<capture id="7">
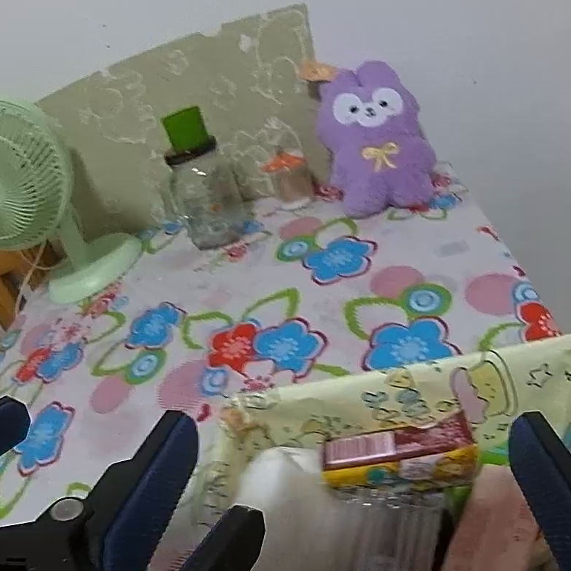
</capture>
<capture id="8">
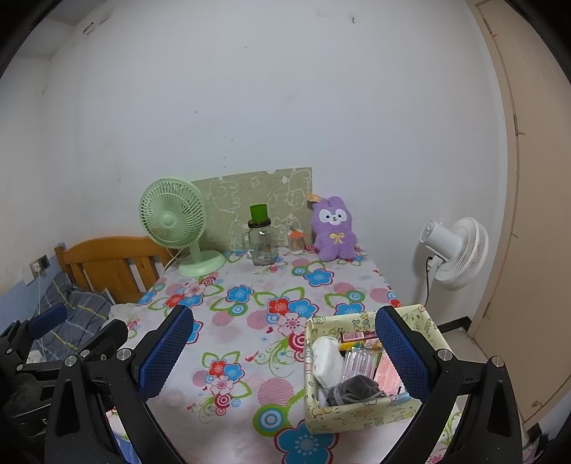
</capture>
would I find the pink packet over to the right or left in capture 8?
right
